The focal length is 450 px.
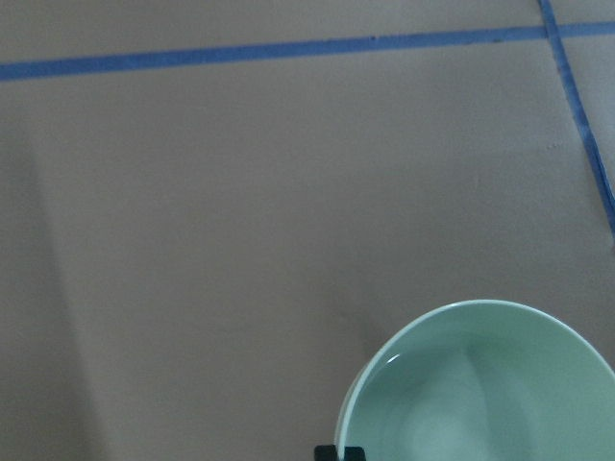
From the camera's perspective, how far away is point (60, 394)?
213mm

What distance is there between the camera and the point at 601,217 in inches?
11.71

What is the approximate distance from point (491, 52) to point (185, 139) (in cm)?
21.2

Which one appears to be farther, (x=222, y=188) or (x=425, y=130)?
(x=425, y=130)

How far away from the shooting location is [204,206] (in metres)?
0.243

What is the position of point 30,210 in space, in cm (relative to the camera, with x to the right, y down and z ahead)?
(-14.0, -1.1, 22.5)

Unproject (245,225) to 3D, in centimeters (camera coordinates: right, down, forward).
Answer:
(-3.4, -0.4, 24.6)

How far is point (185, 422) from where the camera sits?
222mm

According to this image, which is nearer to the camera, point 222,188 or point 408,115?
point 222,188

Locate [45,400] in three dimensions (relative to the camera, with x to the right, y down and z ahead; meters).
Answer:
(-0.124, 0.080, 0.211)

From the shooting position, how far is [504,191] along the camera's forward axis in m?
0.285

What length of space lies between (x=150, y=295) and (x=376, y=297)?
12.2cm

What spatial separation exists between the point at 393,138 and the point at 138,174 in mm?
150

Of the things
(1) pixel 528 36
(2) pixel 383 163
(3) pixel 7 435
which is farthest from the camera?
(1) pixel 528 36

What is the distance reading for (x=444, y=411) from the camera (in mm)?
223

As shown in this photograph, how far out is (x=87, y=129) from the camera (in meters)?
0.238

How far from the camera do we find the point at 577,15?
0.325 meters

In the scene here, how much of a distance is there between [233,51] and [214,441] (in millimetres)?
215

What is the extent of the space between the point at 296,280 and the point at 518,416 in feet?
0.420

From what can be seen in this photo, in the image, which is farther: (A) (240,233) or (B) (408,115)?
(B) (408,115)

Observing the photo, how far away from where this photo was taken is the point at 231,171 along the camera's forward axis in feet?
0.820

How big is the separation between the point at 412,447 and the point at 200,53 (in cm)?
24.2

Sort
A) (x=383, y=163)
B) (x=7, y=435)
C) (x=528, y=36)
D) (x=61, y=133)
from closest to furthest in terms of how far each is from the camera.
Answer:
(x=7, y=435), (x=61, y=133), (x=383, y=163), (x=528, y=36)
